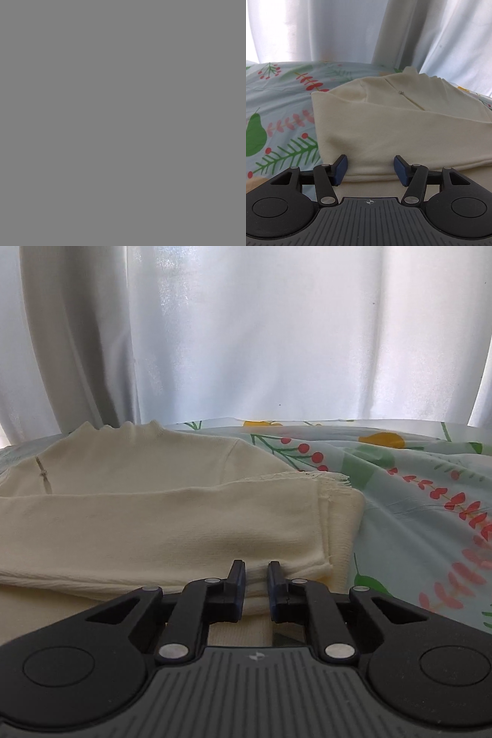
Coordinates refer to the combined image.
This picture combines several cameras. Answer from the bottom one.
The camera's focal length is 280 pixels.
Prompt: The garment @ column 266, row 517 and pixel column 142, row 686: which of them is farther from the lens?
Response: My answer is the garment @ column 266, row 517.

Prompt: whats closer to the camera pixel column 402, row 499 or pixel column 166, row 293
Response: Pixel column 402, row 499 is closest.

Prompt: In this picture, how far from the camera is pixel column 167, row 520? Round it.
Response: Close to 20 cm.

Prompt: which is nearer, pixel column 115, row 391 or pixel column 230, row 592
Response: Closer: pixel column 230, row 592

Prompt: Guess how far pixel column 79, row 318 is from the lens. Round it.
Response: It's roughly 28 cm from the lens.

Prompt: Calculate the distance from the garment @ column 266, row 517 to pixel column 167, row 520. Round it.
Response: Around 7 cm, point to point.

